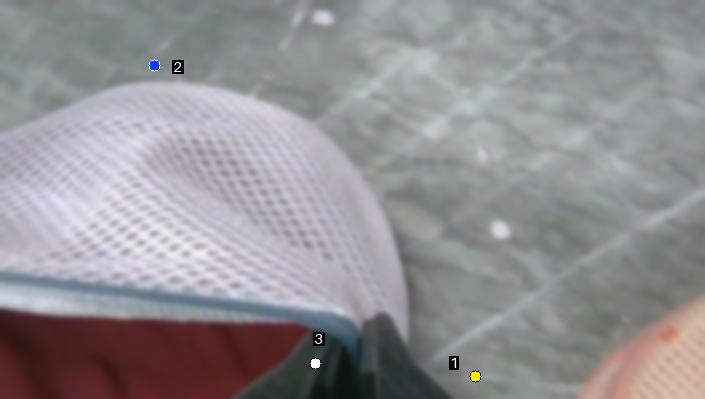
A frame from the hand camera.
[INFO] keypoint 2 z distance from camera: 11 inches
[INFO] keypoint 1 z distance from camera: 9 inches
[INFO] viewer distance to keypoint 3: 4 inches
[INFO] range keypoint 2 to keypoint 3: 9 inches
